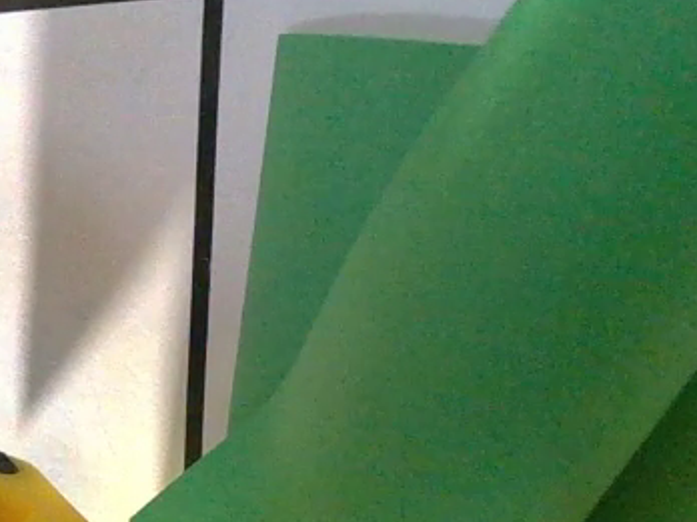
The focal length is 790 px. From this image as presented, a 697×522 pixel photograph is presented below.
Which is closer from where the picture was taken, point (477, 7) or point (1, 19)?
point (477, 7)

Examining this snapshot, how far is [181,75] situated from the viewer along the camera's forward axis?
4.54 inches

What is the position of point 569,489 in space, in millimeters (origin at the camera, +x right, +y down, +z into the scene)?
(19, 19, 67)

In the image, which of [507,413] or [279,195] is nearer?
[507,413]

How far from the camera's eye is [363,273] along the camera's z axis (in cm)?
7.3

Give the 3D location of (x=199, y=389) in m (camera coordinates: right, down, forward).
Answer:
(-0.023, 0.019, 0.118)

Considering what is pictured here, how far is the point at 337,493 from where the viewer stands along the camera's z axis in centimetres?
7.4

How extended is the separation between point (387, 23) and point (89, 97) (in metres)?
0.059

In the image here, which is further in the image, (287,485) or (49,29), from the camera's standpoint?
(49,29)

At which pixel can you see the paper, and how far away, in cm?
(575, 283), 6.1 cm

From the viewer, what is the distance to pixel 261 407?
0.348 feet

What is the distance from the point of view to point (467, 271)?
64mm

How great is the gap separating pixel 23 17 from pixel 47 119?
1.9cm

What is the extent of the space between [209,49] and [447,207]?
0.194ft

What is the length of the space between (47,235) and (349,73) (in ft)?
0.237

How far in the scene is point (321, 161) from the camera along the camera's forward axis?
98 millimetres

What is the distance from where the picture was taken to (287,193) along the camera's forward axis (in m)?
0.102

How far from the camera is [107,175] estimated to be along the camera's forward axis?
5.03 inches
